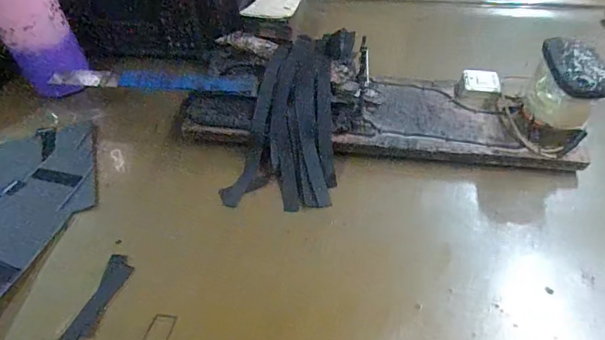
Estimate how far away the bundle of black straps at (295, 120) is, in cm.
51.2
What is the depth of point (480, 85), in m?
0.533
